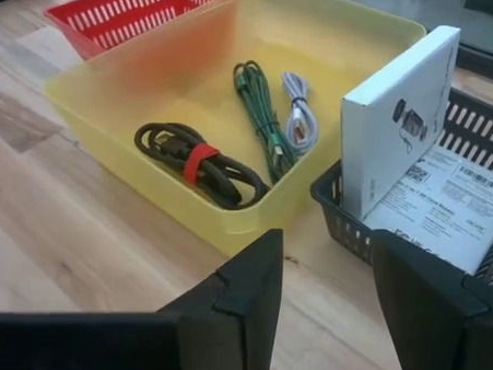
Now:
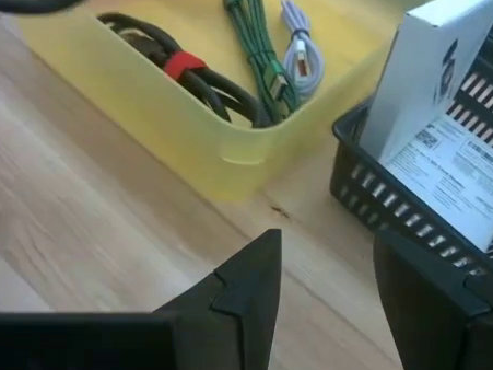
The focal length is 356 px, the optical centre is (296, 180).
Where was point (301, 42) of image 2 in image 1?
[297, 109]
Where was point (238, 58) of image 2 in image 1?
[250, 132]
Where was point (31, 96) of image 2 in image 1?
[101, 198]
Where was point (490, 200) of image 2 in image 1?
[481, 221]
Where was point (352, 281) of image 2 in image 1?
[354, 312]
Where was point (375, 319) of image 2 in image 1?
[376, 343]
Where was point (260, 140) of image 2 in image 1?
[247, 216]
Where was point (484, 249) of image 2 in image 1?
[473, 270]
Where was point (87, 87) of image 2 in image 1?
[136, 185]
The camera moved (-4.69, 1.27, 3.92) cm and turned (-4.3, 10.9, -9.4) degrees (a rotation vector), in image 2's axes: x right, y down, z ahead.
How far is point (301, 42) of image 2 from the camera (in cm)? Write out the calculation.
Match in image 1: (297, 109)
Lens distortion: small
With the camera's turn undone = (297, 109) rotated by (4.3, -10.9, 9.4) degrees = (243, 75)
Parallax in x = 243 − 301 = -58 px
Pixels from centre = 243 − 296 = -53 px
Depth = (focal length × move right − pixels from centre × move ahead) ÷ parallax = (356 × (-4.69) − (-53) × 3.92) ÷ (-58) = (-1669.64 − (-207.76)) ÷ (-58) = -1461.88 ÷ (-58) = 25.2 cm
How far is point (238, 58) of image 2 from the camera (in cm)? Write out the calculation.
Match in image 1: (250, 132)
Lens distortion: small
With the camera's turn undone = (250, 132) rotated by (4.3, -10.9, 9.4) degrees = (189, 89)
Parallax in x = 189 − 238 = -49 px
Pixels from centre = 189 − 296 = -107 px
Depth = (focal length × move right − pixels from centre × move ahead) ÷ parallax = (356 × (-4.69) − (-107) × 3.92) ÷ (-49) = (-1669.64 − (-419.44)) ÷ (-49) = -1250.2 ÷ (-49) = 25.5 cm
